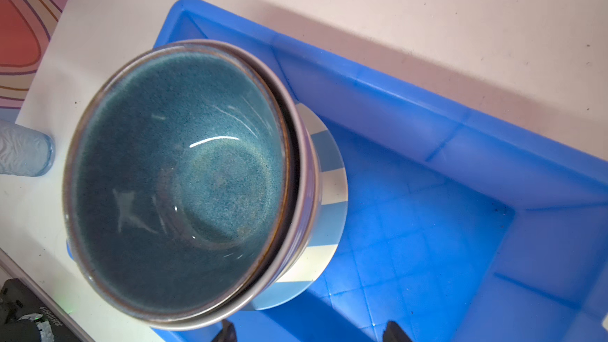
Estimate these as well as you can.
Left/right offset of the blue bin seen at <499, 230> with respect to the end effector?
Right: 17.8 cm
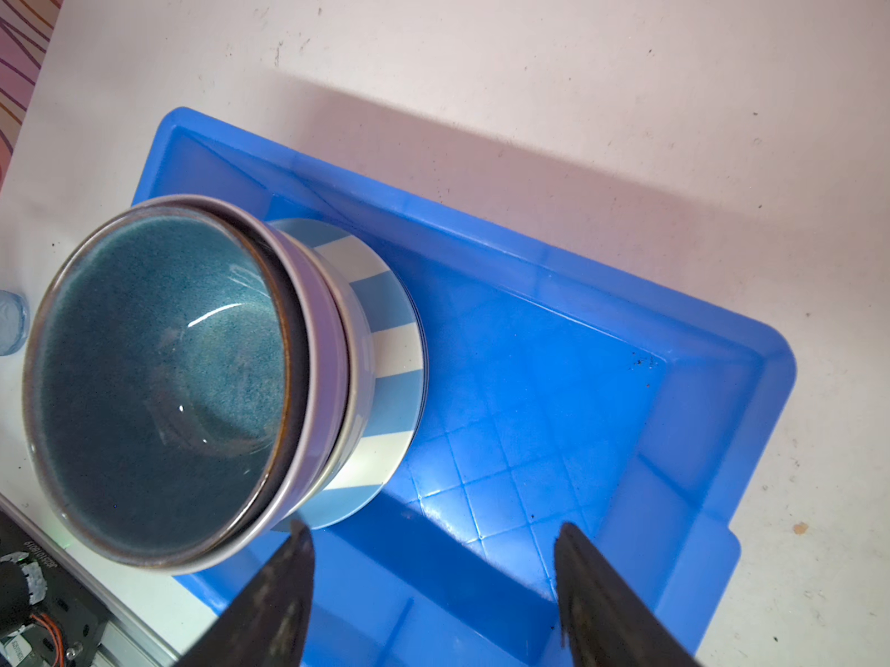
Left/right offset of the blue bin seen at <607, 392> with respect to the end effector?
Right: 11.6 cm
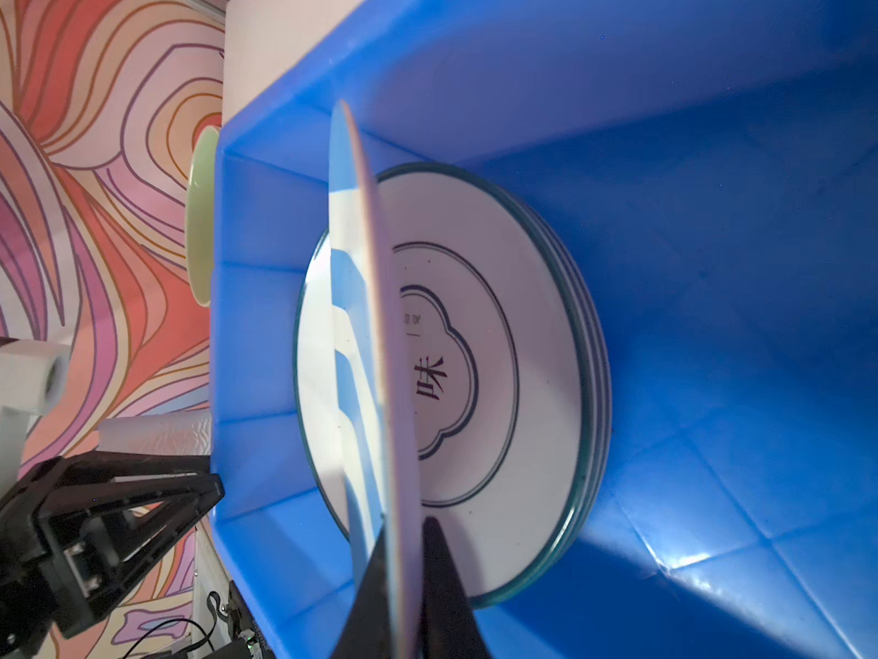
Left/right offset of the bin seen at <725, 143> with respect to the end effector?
Right: 10.5 cm
